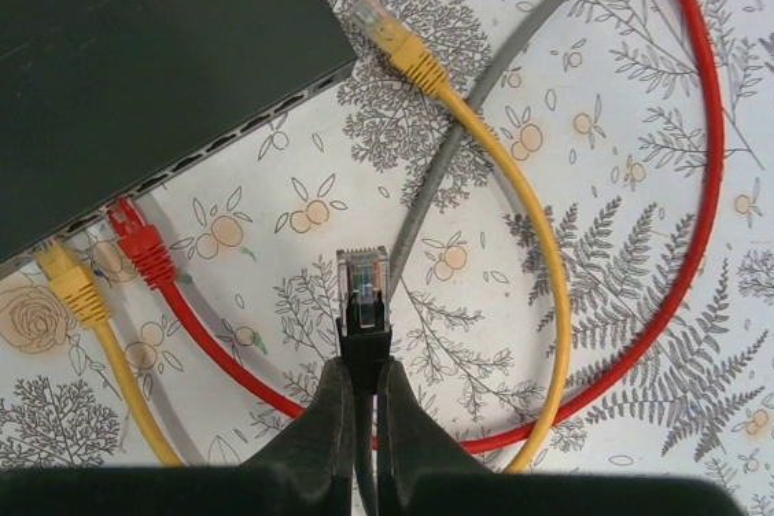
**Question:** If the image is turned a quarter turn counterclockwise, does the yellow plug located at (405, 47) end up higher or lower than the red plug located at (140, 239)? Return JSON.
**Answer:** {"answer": "higher"}

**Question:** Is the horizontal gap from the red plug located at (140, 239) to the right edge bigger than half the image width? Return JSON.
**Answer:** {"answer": "yes"}

